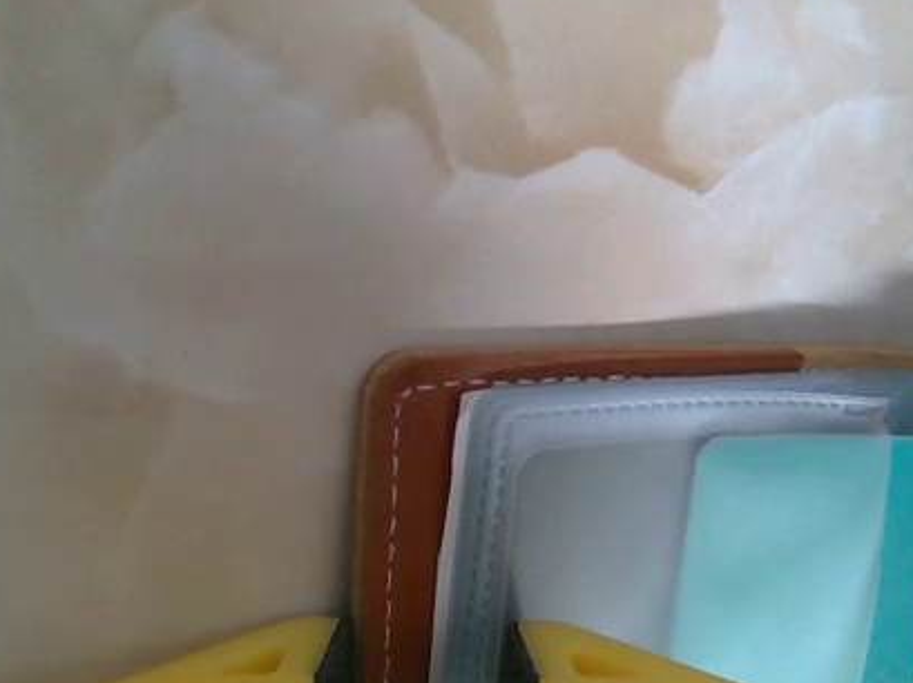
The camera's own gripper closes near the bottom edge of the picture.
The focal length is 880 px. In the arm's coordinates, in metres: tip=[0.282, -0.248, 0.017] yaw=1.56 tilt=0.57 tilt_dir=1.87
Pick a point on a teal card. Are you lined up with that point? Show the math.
Teal card: pixel (795, 556)
Where the gripper would land: (430, 660)
Error right in the picture ≈ 0.048 m
Error up in the picture ≈ 0.003 m
Picture right, in the arm's axes = (cos(yaw), sin(yaw)) = (cos(1.56), sin(1.56)) = (0.011, 1.000)
Picture up, in the arm's axes = (-sin(yaw), cos(yaw)) = (-1.000, 0.011)
Move = error right × picture right + error up × picture up = 0.048 × (0.011, 1.000) + 0.003 × (-1.000, 0.011) = (-0.002, 0.048) m
Target = tip + move = (0.282, -0.248) + (-0.002, 0.048) = (0.280, -0.200) m
Length of the move = √((-0.002)² + 0.048²) = 0.048 m
Lined up (within 0.02 m)? 0.048 ≥ 0.02, so no
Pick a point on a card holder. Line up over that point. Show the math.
Card holder: pixel (400, 467)
Where the gripper would land: (430, 660)
Error right in the picture ≈ -0.003 m
Error up in the picture ≈ 0.023 m
Picture right, in the arm's axes = (cos(yaw), sin(yaw)) = (cos(1.56), sin(1.56)) = (0.011, 1.000)
Picture up, in the arm's axes = (-sin(yaw), cos(yaw)) = (-1.000, 0.011)
Move = error right × picture right + error up × picture up = -0.003 × (0.011, 1.000) + 0.023 × (-1.000, 0.011) = (-0.023, -0.003) m
Target = tip + move = (0.282, -0.248) + (-0.023, -0.003) = (0.259, -0.251) m
Length of the move = √((-0.023)² + (-0.003)²) = 0.023 m
Lined up before moving (within 0.02 m)? 0.023 ≥ 0.02, so no
